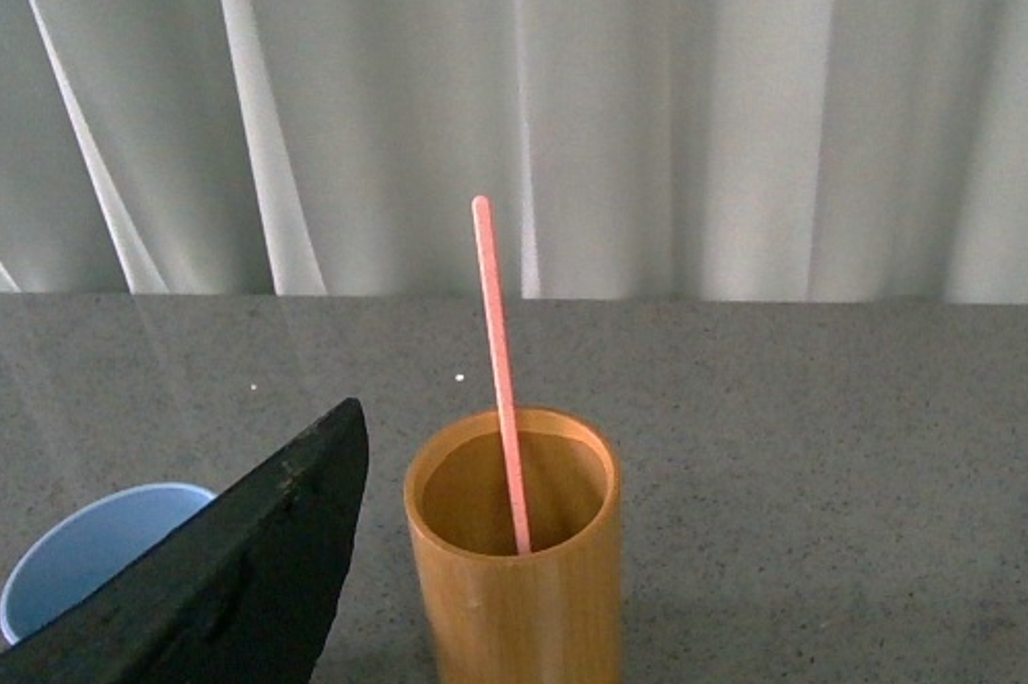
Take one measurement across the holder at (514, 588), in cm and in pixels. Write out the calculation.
Real size ≈ 7.4 cm
Opposite edges: (417, 565), (619, 565)
Size in the image = 619 - 417 = 202 px
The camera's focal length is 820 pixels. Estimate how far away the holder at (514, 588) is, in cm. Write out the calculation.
Distance = focal length * real size / size in the image = 820 * 7.4 / 202 = 30.0 cm
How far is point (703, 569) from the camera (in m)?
0.425
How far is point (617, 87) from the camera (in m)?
0.564
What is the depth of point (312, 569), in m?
0.086
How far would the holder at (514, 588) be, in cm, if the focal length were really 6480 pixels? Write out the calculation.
Distance = focal length * real size / size in the image = 6480 * 7.4 / 202 = 237.4 cm
